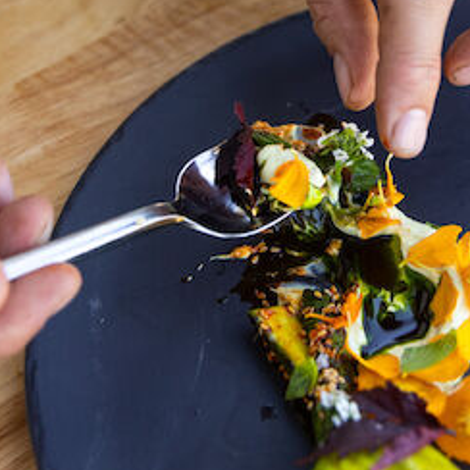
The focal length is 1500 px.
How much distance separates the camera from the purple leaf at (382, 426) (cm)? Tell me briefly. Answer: Approximately 47 cm.
